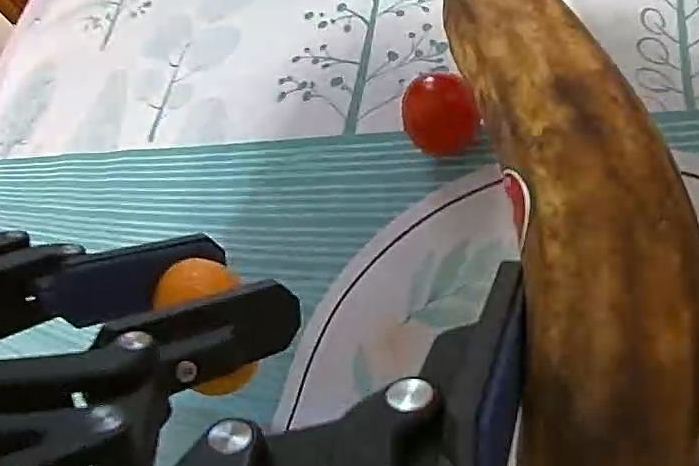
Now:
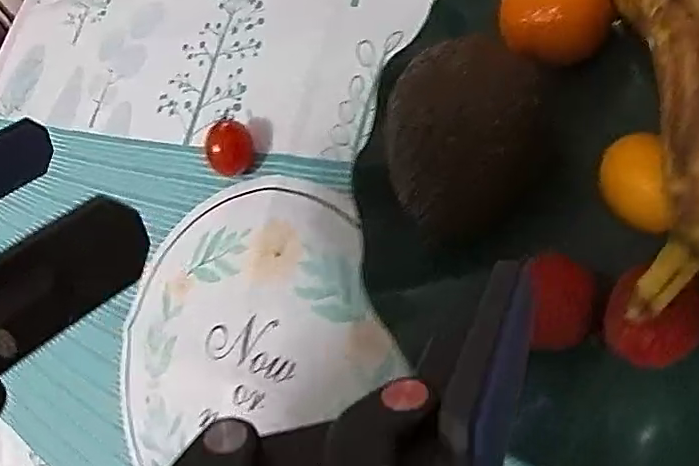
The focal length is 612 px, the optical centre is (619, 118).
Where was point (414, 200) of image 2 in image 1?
out of view
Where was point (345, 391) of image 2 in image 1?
out of view
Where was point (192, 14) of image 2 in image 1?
out of view
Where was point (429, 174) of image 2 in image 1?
out of view
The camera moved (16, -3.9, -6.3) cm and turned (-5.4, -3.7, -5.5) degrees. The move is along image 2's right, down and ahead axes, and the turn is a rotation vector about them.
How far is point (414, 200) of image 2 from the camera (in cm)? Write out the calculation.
Same point in image 1: out of view, so can't triangulate
Depth by eye ≈ 19.7 cm
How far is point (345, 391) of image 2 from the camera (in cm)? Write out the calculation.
Same point in image 1: out of view, so can't triangulate
Depth by eye ≈ 21.3 cm
